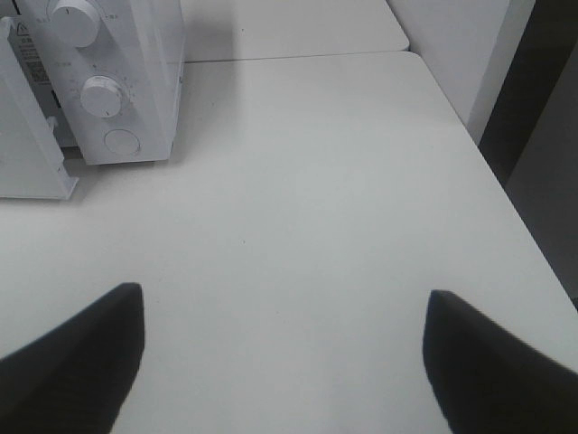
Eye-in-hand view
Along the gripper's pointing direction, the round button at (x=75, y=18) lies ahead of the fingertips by 12.1 in.
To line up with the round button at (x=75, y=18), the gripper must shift left.
